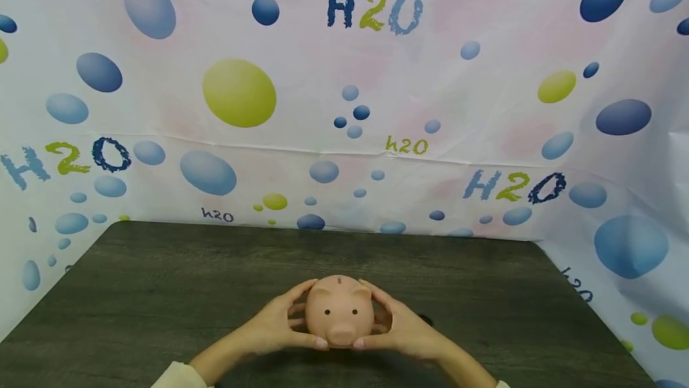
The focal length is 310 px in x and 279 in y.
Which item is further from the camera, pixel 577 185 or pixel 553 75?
pixel 577 185

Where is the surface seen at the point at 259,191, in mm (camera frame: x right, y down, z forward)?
(-185, -5, 658)

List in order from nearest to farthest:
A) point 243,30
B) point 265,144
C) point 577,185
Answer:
1. point 243,30
2. point 265,144
3. point 577,185

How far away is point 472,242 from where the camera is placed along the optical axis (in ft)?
2.500

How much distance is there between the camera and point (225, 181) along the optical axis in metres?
0.637

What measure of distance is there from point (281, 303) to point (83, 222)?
54.0 centimetres

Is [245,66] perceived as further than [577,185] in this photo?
No

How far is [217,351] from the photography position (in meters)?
0.363

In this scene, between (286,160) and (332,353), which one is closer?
(332,353)

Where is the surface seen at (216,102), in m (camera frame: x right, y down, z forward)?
(-0.217, -0.173, 0.507)

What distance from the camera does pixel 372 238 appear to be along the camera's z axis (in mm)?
735

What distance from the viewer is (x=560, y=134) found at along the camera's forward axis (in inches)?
22.99

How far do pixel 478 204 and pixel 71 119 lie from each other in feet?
2.697

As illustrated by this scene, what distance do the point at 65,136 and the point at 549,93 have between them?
0.865 metres

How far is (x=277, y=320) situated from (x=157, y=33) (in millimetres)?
493

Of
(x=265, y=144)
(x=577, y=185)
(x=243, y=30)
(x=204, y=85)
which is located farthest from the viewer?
(x=577, y=185)

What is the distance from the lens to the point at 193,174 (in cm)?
63.1

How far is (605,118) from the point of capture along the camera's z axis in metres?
0.569

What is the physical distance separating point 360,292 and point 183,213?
0.494 meters

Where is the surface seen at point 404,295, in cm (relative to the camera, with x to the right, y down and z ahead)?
(11.2, 21.1, 59.8)

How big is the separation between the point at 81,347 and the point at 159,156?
378mm

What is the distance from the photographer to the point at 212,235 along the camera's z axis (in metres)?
0.685

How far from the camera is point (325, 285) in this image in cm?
44.3
